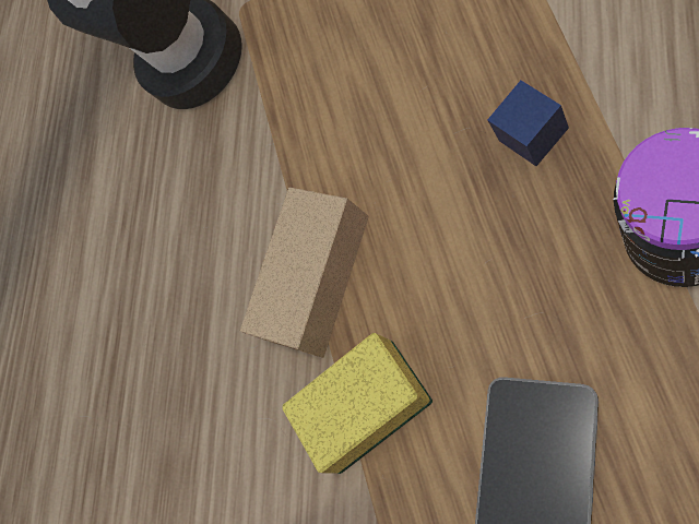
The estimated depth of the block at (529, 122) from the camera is 21.4 inches.
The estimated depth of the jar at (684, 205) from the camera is 16.8 inches.
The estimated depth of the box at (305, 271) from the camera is 22.9 inches.
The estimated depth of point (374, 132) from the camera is 25.4 inches.
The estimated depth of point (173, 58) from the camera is 27.4 inches.
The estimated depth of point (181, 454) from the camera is 25.1 inches.
